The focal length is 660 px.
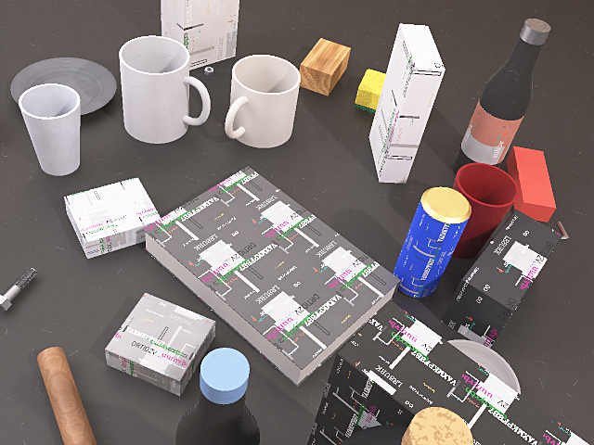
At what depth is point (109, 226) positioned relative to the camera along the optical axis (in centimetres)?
73.4

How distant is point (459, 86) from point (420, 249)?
0.468m

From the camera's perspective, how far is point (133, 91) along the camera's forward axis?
32.57 inches

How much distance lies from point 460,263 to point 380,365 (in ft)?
1.309

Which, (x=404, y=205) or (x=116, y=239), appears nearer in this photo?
(x=116, y=239)

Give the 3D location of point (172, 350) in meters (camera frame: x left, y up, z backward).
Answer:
(0.121, -0.124, -0.636)

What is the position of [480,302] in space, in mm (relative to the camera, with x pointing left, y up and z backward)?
(-192, -84, -688)

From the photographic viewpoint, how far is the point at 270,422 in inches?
24.86

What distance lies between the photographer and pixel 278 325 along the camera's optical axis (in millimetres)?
667

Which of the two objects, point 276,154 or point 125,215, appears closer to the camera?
point 125,215

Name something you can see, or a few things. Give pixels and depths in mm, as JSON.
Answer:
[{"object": "can", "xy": [431, 240], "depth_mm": 686}, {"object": "box", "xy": [110, 216], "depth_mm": 745}, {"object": "plate", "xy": [71, 74], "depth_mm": 951}]

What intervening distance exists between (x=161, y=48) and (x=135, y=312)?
38.5 centimetres

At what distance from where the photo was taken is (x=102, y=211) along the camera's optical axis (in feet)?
2.453

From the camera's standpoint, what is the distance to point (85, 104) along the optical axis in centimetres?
91.2

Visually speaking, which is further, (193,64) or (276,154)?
(193,64)

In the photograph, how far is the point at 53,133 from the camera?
759mm

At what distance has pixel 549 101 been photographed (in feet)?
3.540

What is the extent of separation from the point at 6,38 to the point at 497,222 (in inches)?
30.20
